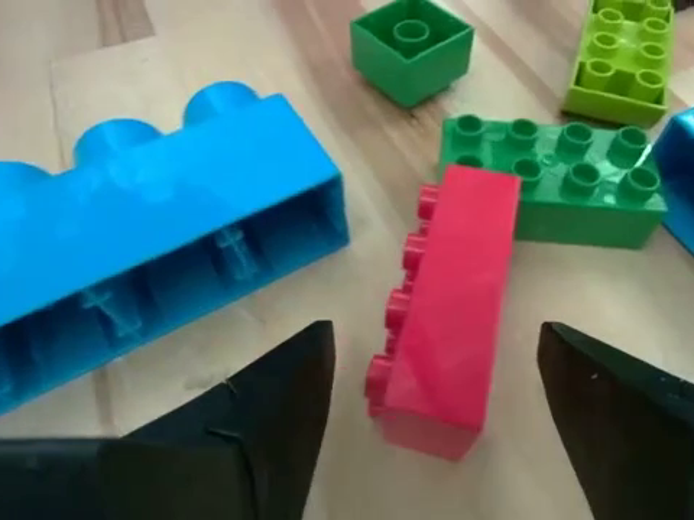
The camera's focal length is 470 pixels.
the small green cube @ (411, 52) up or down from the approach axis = up
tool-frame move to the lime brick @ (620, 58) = right by 68 millimetres; up by 68 millimetres; forward by 84 millimetres
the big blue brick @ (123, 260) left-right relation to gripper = left
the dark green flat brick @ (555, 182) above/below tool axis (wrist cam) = up by 32 millimetres
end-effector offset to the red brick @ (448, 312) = right by 0 millimetres; up by 12 millimetres; back by 8 millimetres
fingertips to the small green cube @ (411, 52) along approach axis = 86 millimetres
